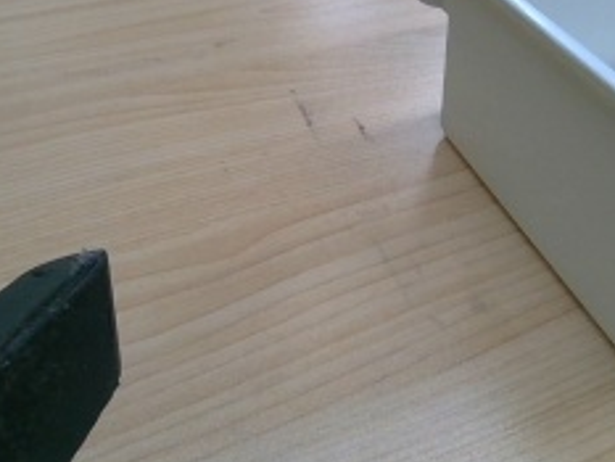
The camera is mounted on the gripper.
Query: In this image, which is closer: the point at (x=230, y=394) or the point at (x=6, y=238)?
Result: The point at (x=230, y=394)
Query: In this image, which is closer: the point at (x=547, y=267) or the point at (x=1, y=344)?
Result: The point at (x=1, y=344)
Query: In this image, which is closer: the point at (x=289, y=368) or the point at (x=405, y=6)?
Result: The point at (x=289, y=368)
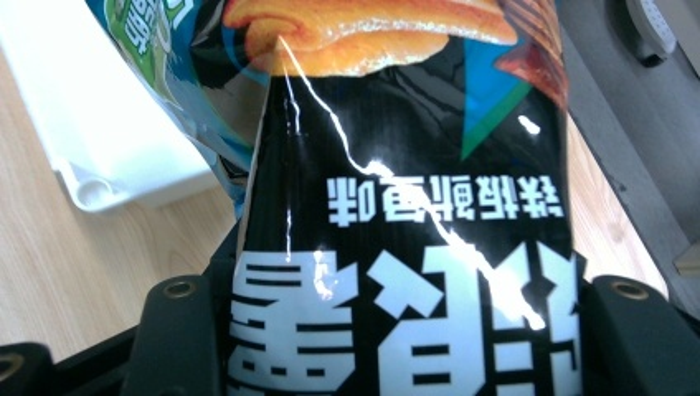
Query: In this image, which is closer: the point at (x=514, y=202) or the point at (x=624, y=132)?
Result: The point at (x=514, y=202)
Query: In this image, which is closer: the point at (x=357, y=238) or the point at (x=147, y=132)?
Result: The point at (x=357, y=238)
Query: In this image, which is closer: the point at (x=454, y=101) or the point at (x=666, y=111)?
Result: The point at (x=454, y=101)
